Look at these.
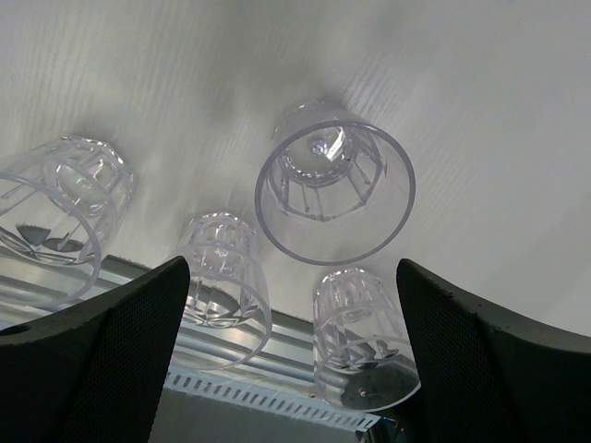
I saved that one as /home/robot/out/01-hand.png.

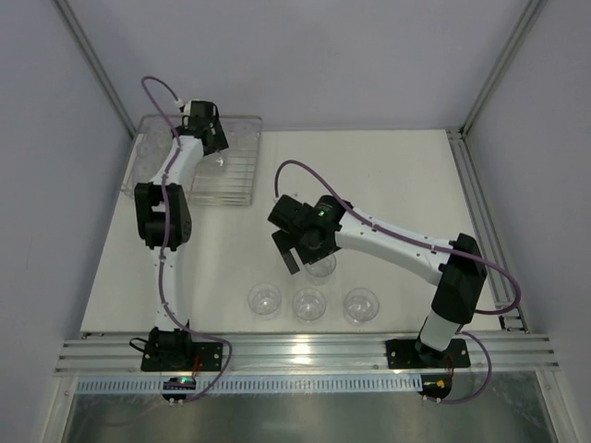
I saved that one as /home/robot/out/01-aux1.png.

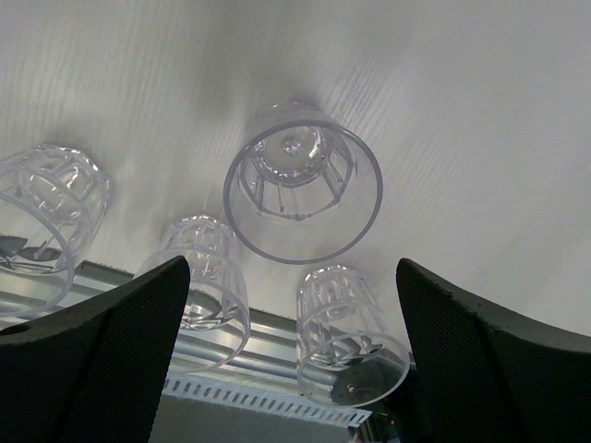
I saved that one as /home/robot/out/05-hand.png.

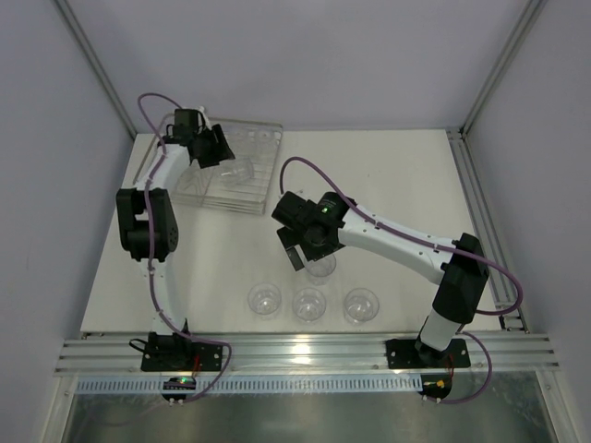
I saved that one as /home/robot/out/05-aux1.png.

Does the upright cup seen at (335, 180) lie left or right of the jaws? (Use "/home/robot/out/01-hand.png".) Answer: Right, no doubt.
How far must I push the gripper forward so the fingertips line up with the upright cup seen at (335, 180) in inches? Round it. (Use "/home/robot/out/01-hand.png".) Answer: Roughly 5 inches ahead of the tips.
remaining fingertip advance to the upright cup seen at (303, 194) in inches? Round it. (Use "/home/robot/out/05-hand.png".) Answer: Estimated 5 inches.
